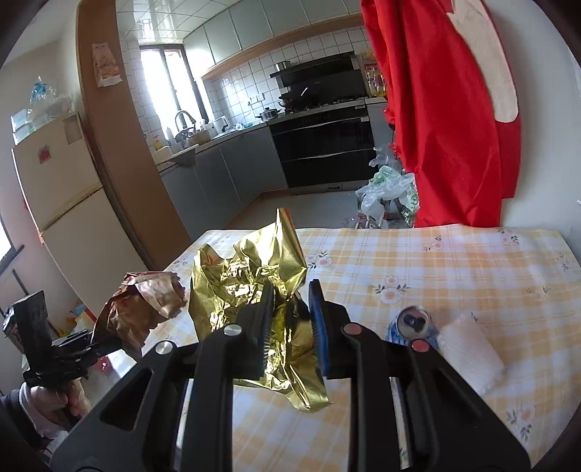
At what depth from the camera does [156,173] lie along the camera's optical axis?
1156 millimetres

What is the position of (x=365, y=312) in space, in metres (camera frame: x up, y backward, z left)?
(-0.133, -0.346, -0.126)

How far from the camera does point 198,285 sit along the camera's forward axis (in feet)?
0.52

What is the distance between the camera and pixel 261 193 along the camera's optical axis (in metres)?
2.34

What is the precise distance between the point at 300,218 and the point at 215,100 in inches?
79.71

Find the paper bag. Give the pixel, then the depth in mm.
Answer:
(142, 305), 211 mm

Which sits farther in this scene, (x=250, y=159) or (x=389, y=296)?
(x=250, y=159)

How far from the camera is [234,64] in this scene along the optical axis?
200.0 centimetres

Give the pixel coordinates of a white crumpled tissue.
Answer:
[468, 345]

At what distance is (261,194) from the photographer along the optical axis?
234.2 cm

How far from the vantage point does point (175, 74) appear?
76.25 inches

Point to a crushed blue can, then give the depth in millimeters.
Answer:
[412, 323], 267 millimeters

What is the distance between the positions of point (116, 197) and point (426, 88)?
4.605ft

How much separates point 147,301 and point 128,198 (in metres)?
1.12

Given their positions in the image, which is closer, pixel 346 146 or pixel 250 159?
pixel 346 146

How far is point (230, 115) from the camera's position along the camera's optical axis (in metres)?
2.56

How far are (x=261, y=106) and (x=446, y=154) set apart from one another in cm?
248.7

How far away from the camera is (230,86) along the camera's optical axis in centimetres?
232.3

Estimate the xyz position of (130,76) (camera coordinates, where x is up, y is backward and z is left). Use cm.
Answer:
(151.2, -133.2, 155.3)

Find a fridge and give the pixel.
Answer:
(62, 203)

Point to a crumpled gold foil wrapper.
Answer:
[247, 269]

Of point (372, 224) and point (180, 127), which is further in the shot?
point (180, 127)
